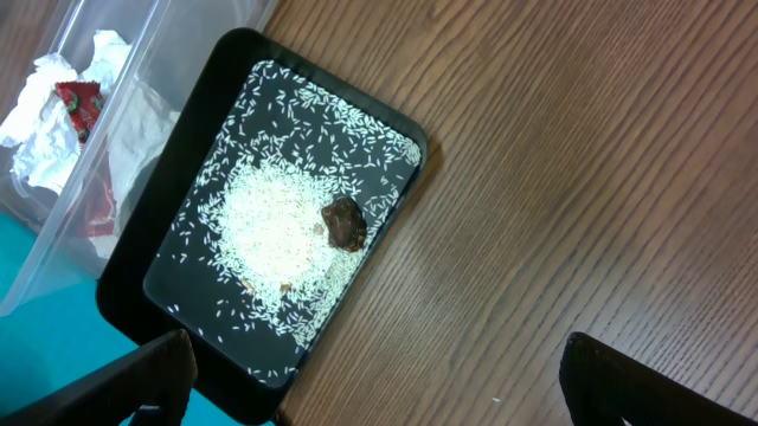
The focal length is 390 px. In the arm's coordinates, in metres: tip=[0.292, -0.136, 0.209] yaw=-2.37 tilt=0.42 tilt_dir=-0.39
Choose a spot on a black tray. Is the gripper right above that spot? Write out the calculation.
Black tray: at (130, 272)
Spot straight below the gripper: (423, 242)
Gap right in the picture ~ -0.260 m
Gap up in the picture ~ -0.034 m
Picture right, in the arm's axes = (cos(yaw), sin(yaw)) = (cos(-2.37), sin(-2.37)) = (-0.717, -0.697)
Picture up, in the arm's axes = (-sin(yaw), cos(yaw)) = (0.697, -0.717)
Move = gap right * picture right + gap up * picture up = -0.260 * (-0.717, -0.697) + (-0.034) * (0.697, -0.717) = (0.163, 0.206) m
Goal = tip + move = (0.292, -0.136) + (0.163, 0.206) = (0.455, 0.070) m
Distance to move = sqrt(0.163**2 + 0.206**2) = 0.263 m
Lined up (within 0.02 m)? 0.263 >= 0.02, so no
